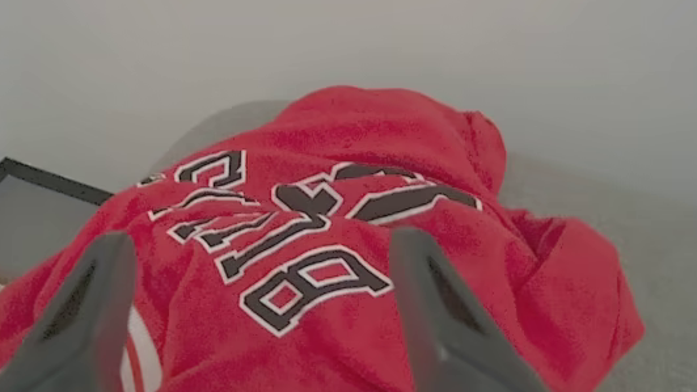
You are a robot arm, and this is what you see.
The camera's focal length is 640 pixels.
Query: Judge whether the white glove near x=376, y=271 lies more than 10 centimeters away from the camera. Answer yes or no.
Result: I can't see the white glove here.
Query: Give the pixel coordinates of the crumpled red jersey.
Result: x=288, y=384
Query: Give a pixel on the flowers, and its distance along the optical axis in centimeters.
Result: I can't find the flowers in this picture.
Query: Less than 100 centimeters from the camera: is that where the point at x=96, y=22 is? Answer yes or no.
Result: Yes.
